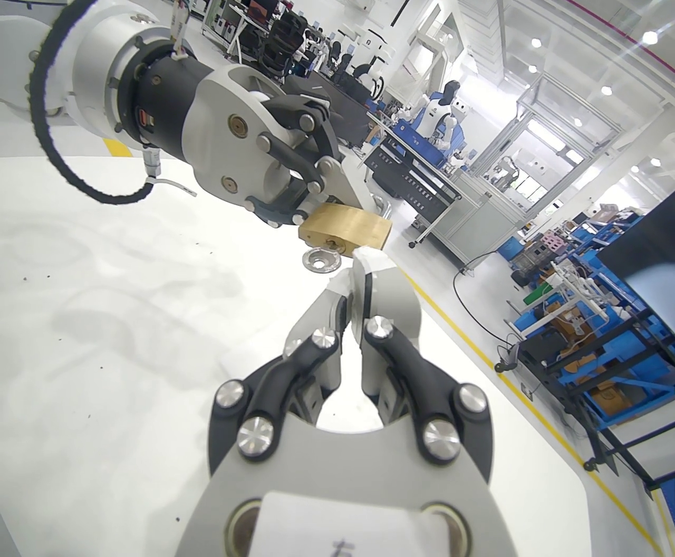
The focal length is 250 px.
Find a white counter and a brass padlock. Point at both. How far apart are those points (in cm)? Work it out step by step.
White counter: at (106, 327), depth ~ 23.8 cm
Brass padlock: at (345, 228), depth ~ 17.2 cm
Offset across the image ~ 25.6 cm
Depth offset = 23.8 - 17.2 = 6.6 cm
Total distance = sqrt(offset across the image**2 + depth offset**2) = sqrt(25.6**2 + 6.6**2) = 26.4 cm
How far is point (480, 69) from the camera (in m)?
5.228
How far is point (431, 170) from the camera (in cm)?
257.1
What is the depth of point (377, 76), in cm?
415.8
